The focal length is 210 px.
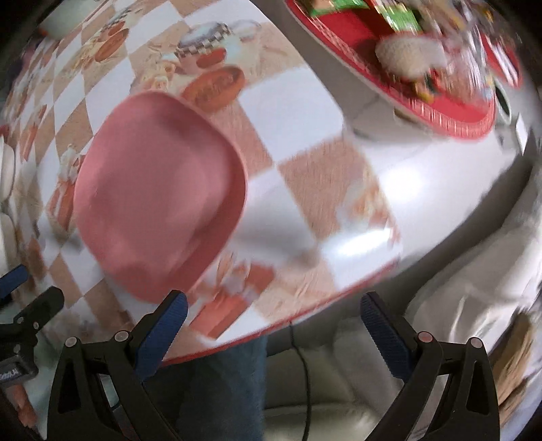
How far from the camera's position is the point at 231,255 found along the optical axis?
163 mm

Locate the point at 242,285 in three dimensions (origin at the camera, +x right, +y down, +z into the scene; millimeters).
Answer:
(-25, 49, 167)

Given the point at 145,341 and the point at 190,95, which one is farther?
the point at 190,95

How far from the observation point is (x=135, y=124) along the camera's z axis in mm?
135

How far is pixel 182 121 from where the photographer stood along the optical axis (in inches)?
5.51

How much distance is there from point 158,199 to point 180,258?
0.175 feet

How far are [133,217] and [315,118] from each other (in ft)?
0.566

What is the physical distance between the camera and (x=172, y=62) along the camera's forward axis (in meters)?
0.133

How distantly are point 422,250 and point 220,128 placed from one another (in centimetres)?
20.7

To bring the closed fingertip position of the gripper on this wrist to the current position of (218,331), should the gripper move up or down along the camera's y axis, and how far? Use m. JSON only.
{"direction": "down", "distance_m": 0.063}

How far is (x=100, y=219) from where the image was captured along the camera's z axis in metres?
0.146

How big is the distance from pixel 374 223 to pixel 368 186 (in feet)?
0.103

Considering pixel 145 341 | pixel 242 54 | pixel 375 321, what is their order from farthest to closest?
1. pixel 242 54
2. pixel 375 321
3. pixel 145 341

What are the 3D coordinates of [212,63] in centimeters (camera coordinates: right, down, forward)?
(-5.3, -14.3, 13.5)

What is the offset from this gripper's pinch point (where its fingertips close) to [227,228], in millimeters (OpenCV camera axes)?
(-36, -35, 24)

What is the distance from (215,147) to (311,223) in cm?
9.3

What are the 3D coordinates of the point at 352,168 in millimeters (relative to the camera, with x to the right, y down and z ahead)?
(61, -46, 150)

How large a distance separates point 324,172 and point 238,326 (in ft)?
0.502

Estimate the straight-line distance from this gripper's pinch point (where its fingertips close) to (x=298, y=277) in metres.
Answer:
0.041

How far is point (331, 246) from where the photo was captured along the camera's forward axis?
6.32 inches

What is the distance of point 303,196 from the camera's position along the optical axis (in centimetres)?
15.4

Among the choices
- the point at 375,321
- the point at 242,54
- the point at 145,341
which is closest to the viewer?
the point at 145,341

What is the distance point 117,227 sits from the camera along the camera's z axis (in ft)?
0.500

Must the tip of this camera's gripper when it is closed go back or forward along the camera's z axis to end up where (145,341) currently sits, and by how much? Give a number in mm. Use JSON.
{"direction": "back", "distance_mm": 69}

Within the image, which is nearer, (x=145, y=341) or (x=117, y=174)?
(x=145, y=341)

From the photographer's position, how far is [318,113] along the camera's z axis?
0.469 feet

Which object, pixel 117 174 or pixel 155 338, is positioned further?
pixel 117 174
